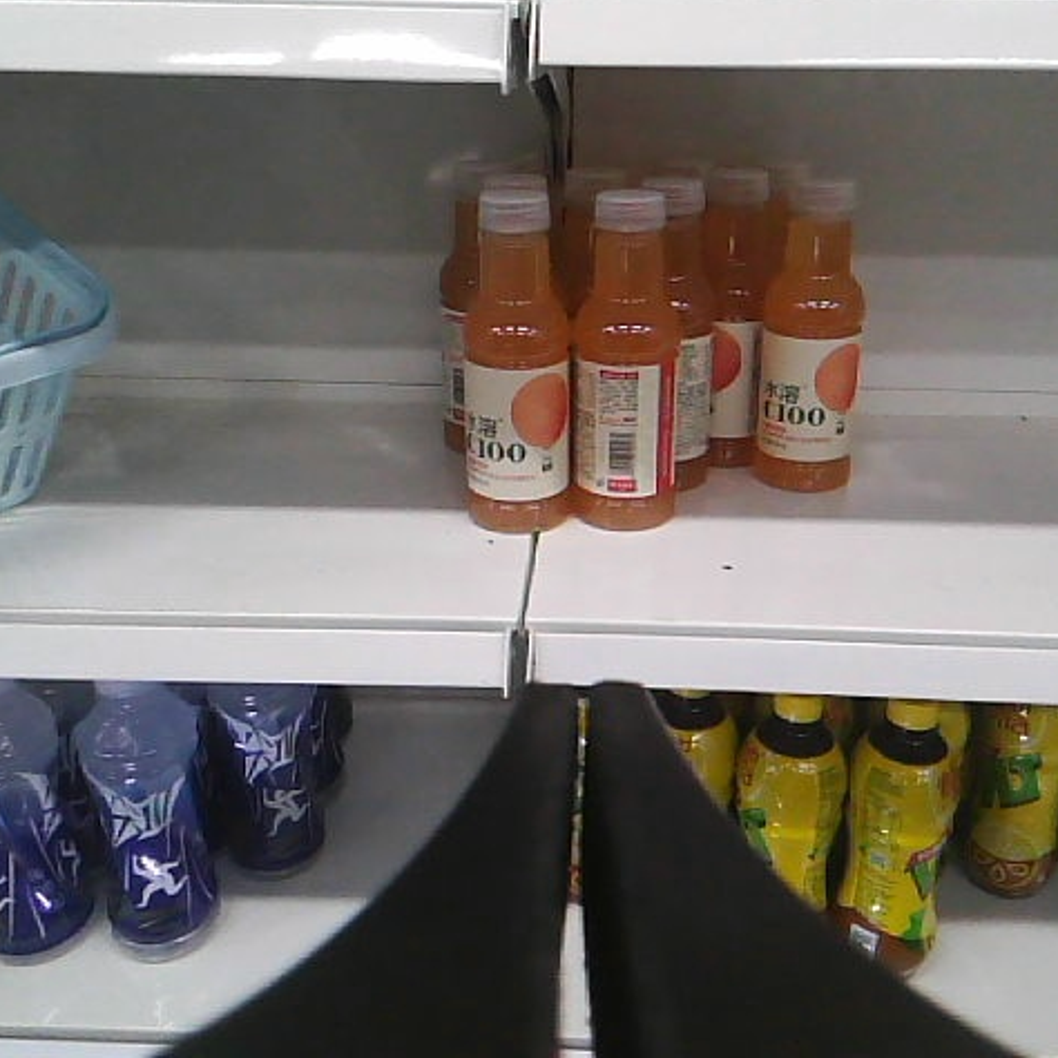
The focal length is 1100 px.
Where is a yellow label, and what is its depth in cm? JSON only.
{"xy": [900, 813], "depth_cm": 67.1}
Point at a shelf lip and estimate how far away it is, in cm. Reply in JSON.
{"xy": [409, 41], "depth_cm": 44.9}
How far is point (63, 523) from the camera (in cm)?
66.9
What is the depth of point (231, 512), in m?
0.686
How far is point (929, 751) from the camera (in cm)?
66.8
